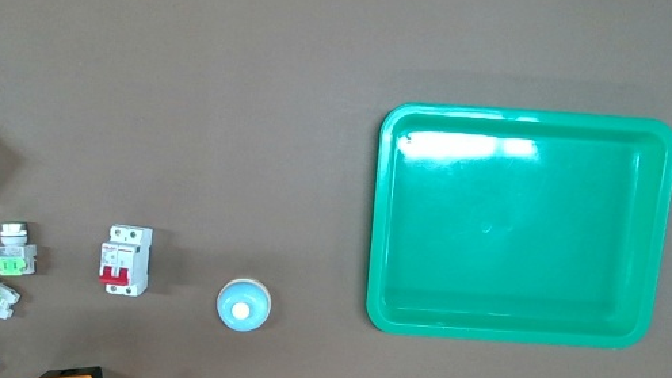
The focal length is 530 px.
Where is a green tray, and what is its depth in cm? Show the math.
Position in the image: (520, 333)
Edges: (372, 216), (664, 235)
Apparent size = sqrt((664 - 372)^2 + (235 - 216)^2) = 293 px
Actual size ≈ 33.4 cm
Depth = focal length * actual size / apparent size = 530 * 33.4 / 293 = 60.4 cm
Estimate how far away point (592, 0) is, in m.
0.586
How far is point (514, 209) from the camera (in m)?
0.620
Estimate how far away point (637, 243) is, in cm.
61.1
